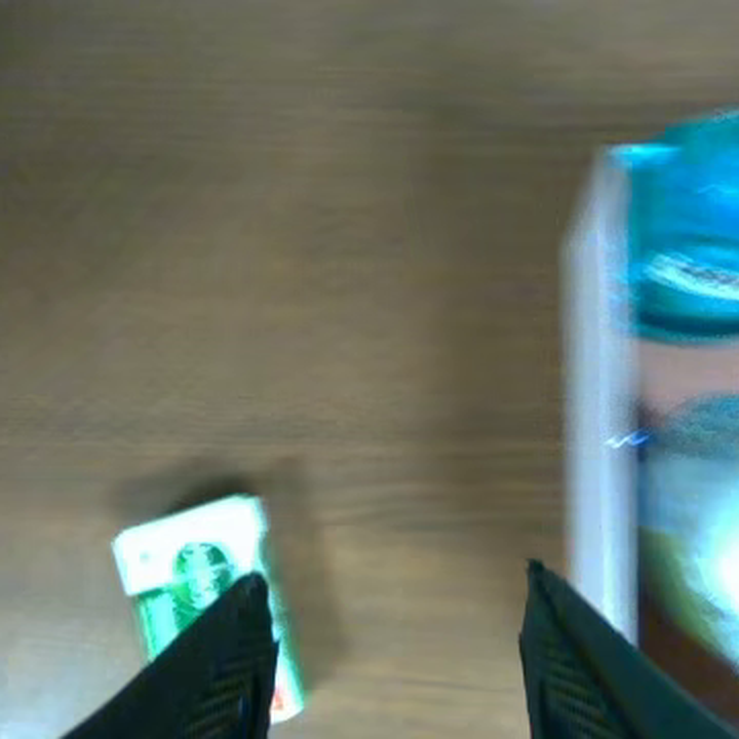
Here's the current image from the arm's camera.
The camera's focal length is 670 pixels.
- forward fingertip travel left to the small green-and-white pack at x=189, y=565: 5 in
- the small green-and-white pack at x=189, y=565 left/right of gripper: left
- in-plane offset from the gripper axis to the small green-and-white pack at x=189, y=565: 3 in to the left, then 5 in down
